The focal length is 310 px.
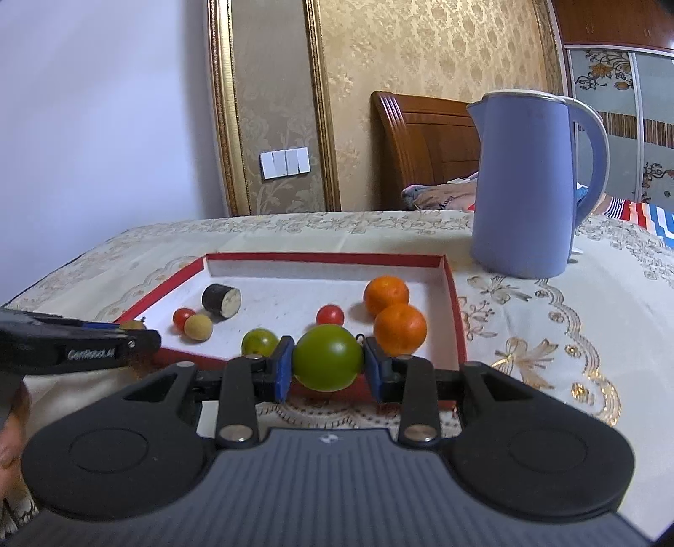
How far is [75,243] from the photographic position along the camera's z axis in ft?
2.645

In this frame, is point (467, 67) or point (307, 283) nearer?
point (307, 283)

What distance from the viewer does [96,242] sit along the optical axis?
85.5cm

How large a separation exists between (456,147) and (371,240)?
112.4cm

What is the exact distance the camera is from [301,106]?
0.996 meters

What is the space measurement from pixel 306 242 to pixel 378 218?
0.578 ft

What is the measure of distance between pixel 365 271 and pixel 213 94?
83.0 centimetres

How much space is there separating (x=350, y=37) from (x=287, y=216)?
91.4cm

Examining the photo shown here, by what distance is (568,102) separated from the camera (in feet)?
0.867

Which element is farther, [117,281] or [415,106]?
[415,106]

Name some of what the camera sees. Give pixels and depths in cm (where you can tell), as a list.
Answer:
- red tray [458, 319]: 23.0 cm
- yellowish ball [197, 327]: 27.4 cm
- tablecloth [547, 328]: 24.0 cm
- brownish fruit [132, 325]
- smaller green fruit [258, 342]: 23.1 cm
- blue kettle [522, 185]: 31.1 cm

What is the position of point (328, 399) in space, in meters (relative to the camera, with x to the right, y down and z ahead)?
(0.001, 0.094, 0.207)

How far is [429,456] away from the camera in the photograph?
0.162 ft

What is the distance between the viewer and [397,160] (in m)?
1.158

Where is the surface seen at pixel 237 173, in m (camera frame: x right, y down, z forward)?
(-0.291, -0.297, 0.951)

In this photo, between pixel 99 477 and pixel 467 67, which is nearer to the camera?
pixel 99 477

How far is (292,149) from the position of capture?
3.378 feet

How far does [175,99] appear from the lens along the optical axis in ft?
2.819
